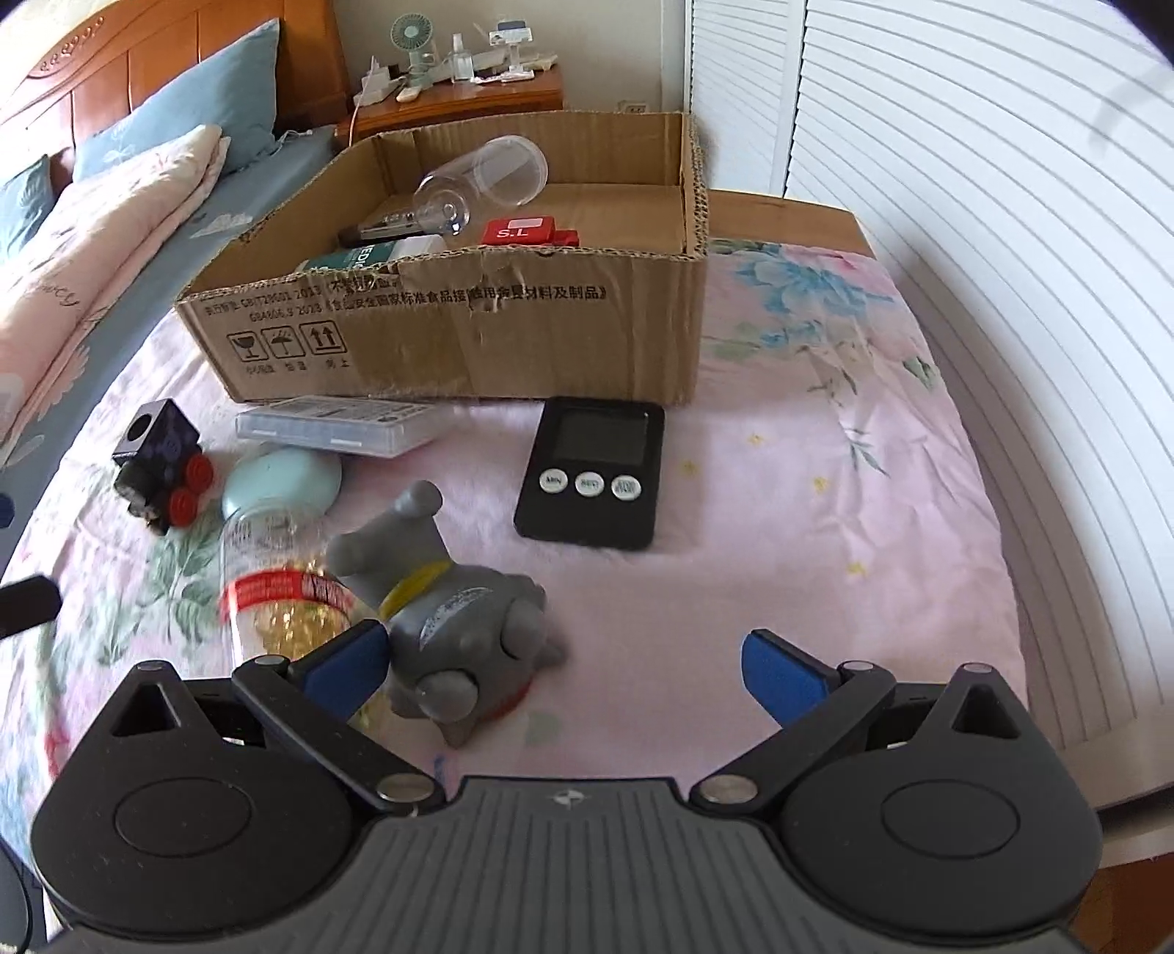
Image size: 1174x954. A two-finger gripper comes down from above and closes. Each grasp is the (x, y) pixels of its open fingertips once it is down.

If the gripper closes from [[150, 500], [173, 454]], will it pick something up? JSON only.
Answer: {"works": false, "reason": "too_narrow"}

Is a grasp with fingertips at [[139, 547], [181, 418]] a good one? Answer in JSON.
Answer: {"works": true}

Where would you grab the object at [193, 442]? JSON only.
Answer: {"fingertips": [[131, 544], [193, 418]]}

